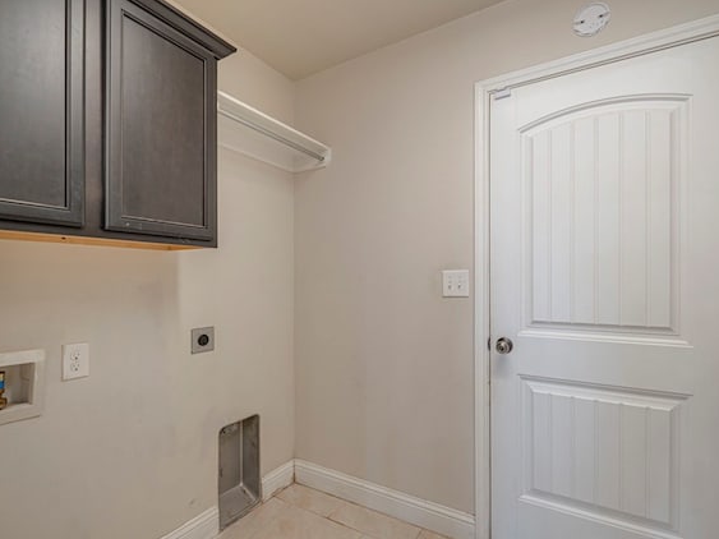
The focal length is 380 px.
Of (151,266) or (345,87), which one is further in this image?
(345,87)

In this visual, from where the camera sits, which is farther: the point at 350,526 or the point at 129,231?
the point at 350,526

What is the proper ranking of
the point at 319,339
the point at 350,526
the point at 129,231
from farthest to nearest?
the point at 319,339
the point at 350,526
the point at 129,231

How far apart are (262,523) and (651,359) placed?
1895 mm

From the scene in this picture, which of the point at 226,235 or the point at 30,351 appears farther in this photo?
the point at 226,235

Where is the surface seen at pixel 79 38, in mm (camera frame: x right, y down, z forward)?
(-776, -640, 1068)

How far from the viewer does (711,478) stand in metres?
1.30

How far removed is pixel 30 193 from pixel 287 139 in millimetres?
1191

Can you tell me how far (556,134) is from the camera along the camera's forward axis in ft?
5.14

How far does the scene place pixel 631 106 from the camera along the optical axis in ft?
4.68

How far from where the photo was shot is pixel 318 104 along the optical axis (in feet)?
7.42

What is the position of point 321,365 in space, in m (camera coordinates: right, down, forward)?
(-0.22, 0.57, 2.24)

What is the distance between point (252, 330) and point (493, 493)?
4.65ft

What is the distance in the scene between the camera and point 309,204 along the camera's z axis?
7.49 ft

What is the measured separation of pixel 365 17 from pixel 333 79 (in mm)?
465

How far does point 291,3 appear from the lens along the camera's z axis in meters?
1.69

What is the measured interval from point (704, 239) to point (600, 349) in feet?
1.71

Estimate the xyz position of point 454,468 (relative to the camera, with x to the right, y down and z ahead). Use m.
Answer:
(0.45, 0.94, 1.79)

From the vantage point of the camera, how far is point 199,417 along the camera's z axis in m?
1.80

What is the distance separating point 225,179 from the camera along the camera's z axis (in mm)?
1910

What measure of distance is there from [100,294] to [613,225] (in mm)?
1977

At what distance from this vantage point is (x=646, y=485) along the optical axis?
1.40m

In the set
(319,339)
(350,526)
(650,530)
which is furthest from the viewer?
(319,339)
